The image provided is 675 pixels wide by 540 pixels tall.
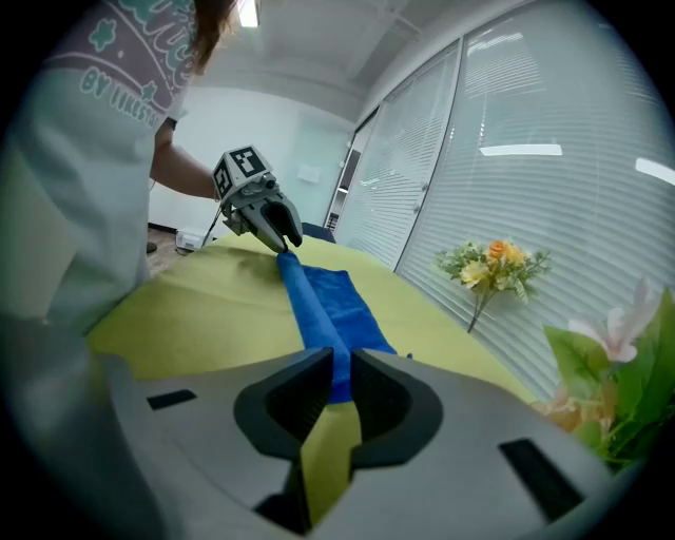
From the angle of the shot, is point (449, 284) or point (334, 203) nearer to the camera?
point (449, 284)

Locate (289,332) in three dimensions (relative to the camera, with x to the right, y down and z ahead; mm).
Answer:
(-55, 69, 165)

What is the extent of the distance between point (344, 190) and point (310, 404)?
8.599ft

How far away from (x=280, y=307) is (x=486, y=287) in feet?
1.27

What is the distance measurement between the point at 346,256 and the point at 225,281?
435mm

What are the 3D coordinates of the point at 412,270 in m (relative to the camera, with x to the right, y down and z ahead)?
(0.274, 0.003, 0.569)

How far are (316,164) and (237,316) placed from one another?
2503 mm

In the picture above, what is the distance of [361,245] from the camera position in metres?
1.04

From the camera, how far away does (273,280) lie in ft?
0.85

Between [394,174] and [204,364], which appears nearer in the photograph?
[204,364]

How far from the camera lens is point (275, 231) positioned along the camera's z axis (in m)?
0.26

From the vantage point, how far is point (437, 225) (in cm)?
49.8

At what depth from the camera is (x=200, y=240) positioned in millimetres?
1749

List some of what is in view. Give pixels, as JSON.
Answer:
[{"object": "yellow-and-orange bouquet", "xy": [492, 264]}]

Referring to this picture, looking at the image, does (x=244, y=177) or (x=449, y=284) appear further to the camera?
(x=449, y=284)

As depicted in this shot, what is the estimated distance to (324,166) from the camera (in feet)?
6.92

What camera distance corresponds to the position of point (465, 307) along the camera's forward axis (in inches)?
13.75

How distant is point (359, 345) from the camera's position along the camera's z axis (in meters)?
0.18
